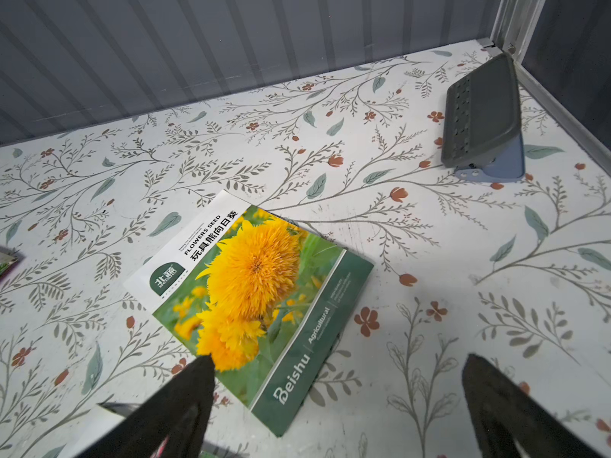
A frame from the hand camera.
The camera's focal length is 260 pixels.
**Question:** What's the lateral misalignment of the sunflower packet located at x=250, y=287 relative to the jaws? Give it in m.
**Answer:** 0.072 to the left

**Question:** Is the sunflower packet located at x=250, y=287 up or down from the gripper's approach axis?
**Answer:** down

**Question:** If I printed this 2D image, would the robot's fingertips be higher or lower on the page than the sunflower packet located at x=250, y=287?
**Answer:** lower

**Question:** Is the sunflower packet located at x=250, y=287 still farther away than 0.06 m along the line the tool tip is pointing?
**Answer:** yes

